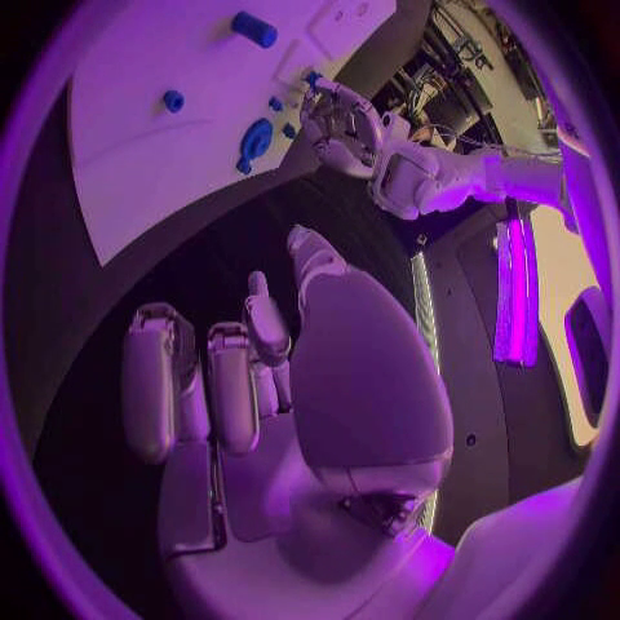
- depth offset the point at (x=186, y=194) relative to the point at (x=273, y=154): -12 centimetres
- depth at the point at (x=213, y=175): 20 centimetres
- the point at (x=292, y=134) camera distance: 26 centimetres
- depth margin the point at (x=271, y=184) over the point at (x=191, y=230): 18 centimetres
